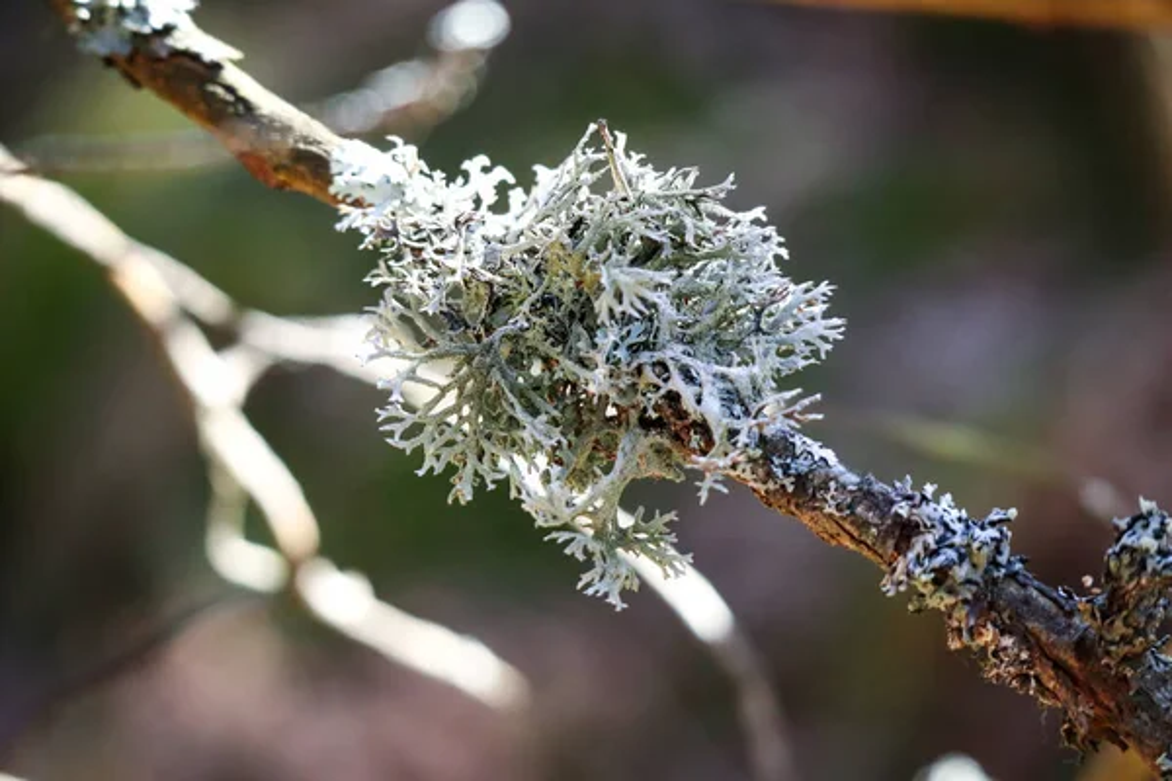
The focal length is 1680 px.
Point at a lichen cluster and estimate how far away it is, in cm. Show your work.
Position in the image: (577, 330)
Edge pixels: (342, 225), (792, 416)
Size in the image = sqrt((792 - 342)**2 + (416 - 225)**2) = 489 px
Physical size ~ 5.0 cm
Distance from the camera = focal length * physical size / size in the image = 1680 * 5.0 / 489 = 17.2 cm
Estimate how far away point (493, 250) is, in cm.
17.6
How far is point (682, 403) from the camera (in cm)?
16.3
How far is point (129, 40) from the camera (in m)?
0.213
